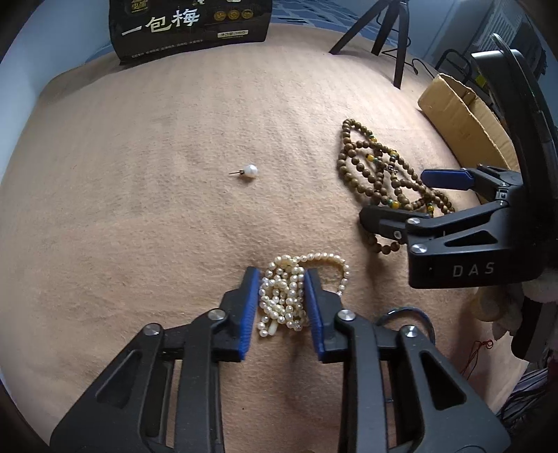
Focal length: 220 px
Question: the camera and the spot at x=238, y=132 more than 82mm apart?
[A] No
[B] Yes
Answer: [B] Yes

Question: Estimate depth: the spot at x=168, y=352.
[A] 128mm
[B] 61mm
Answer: [B] 61mm

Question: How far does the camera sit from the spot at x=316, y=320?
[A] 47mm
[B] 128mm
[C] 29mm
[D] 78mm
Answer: [D] 78mm

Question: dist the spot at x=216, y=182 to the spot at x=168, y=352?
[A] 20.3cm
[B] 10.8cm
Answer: [B] 10.8cm

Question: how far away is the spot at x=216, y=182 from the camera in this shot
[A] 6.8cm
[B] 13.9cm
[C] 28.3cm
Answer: [B] 13.9cm

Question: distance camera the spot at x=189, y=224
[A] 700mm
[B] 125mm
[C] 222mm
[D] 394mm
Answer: [B] 125mm

